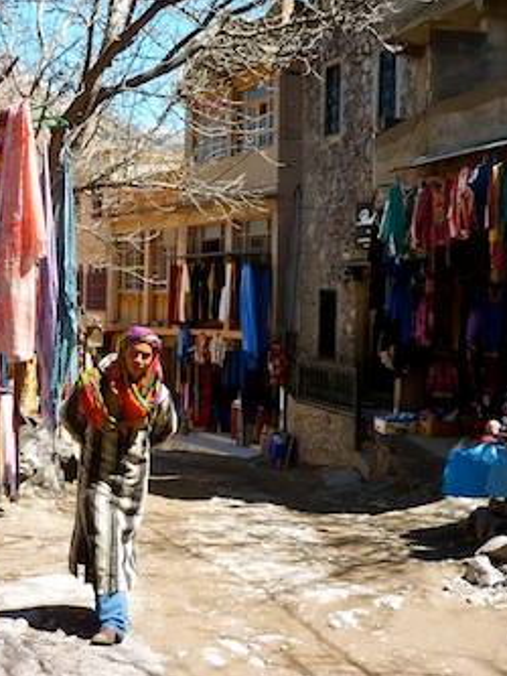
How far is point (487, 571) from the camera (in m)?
7.37
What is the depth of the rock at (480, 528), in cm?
850.4
